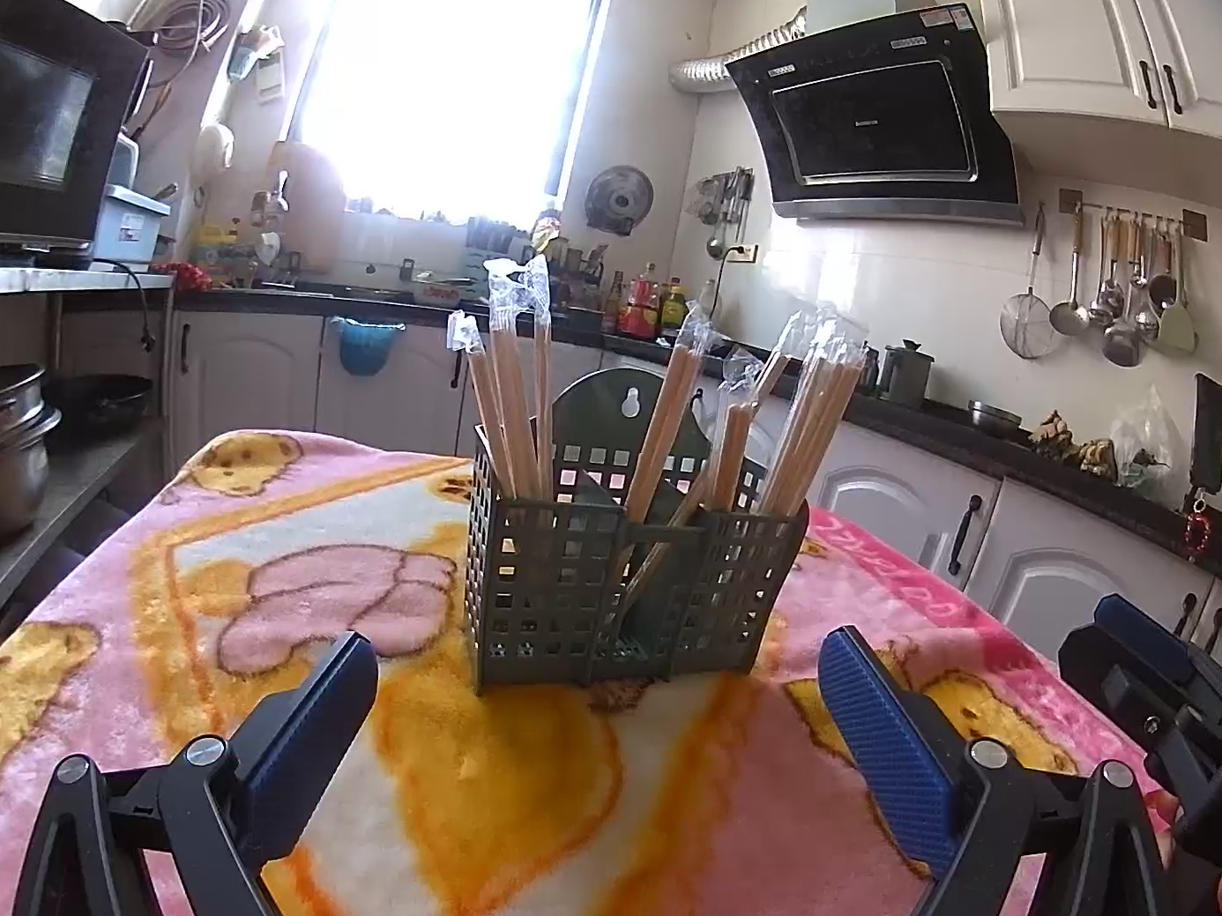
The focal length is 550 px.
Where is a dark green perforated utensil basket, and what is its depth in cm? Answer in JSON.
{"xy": [544, 598], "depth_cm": 25.6}
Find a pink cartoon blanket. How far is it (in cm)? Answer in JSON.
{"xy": [671, 872], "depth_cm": 17.0}
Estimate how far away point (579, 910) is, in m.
0.15
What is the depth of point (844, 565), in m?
0.54
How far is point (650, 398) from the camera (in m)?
0.32
